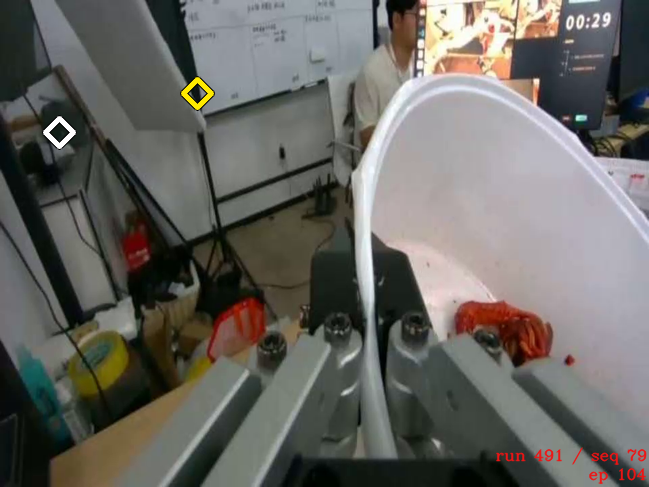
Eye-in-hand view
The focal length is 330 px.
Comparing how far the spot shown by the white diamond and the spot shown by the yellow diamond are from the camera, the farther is the spot shown by the white diamond.
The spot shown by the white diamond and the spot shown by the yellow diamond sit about 3.5 feet from each other.
